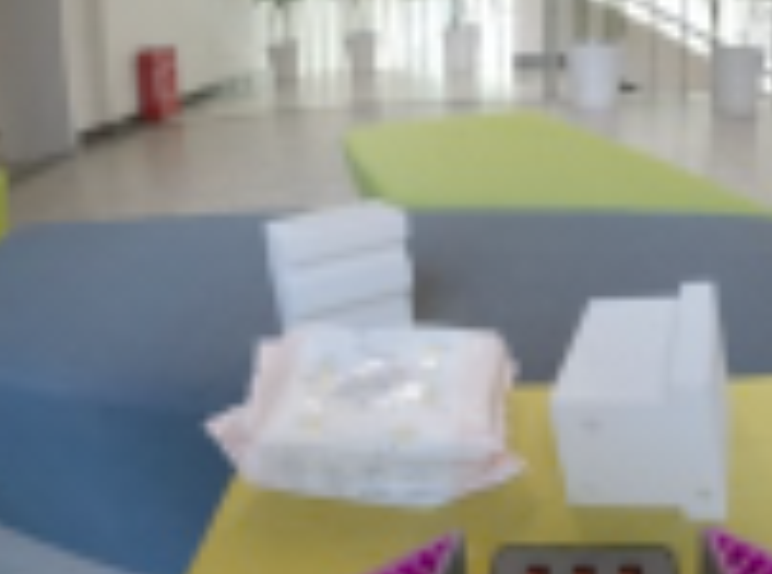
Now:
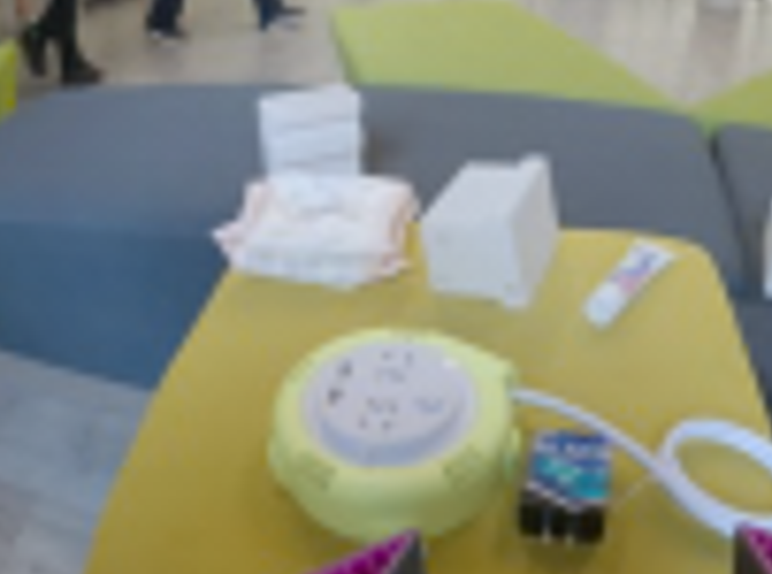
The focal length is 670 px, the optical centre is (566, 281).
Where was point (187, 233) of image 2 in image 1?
[184, 411]
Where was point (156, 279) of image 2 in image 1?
[150, 463]
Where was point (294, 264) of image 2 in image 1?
[341, 474]
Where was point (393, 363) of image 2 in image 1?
out of view
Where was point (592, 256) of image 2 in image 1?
out of view
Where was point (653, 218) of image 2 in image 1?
out of view
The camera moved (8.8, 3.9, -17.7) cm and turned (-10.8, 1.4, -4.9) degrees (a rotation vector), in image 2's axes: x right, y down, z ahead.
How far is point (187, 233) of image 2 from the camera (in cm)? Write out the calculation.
Match in image 1: (184, 411)
Lens distortion: too large to triangulate
Depth ≈ 65.8 cm
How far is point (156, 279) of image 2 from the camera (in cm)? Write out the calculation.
Match in image 1: (150, 463)
Lens distortion: too large to triangulate
Depth ≈ 70.7 cm
